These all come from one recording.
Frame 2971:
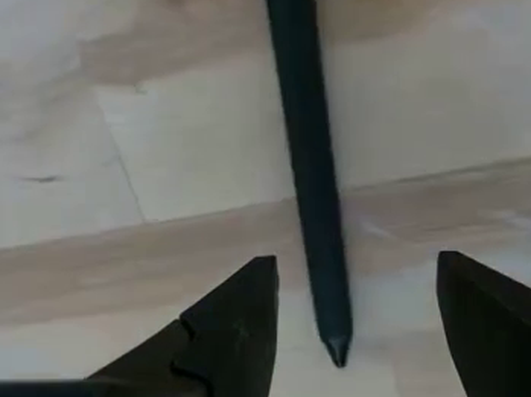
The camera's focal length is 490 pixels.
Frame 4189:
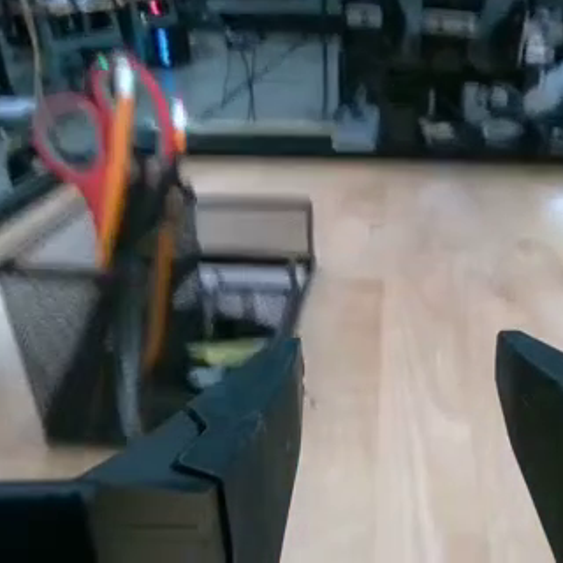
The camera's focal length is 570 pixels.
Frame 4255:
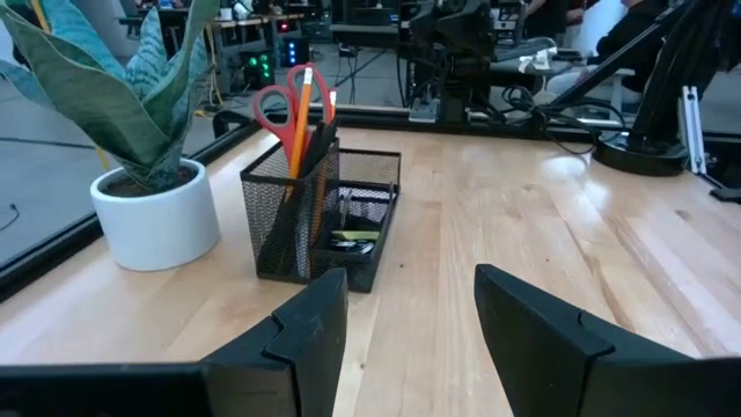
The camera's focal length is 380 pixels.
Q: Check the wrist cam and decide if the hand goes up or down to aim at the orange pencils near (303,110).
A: Up.
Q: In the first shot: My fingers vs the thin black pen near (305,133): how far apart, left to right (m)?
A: Left 0.011 m.
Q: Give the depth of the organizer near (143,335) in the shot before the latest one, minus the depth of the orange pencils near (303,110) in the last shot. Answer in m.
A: -0.050 m.
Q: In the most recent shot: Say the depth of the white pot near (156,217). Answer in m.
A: ~0.323 m.
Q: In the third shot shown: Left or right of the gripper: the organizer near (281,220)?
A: Left.
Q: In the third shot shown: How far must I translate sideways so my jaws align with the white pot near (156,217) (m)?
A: Left 0.199 m.
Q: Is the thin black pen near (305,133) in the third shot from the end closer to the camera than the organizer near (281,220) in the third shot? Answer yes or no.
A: Yes.
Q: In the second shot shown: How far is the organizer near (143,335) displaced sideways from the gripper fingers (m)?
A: Left 0.108 m.
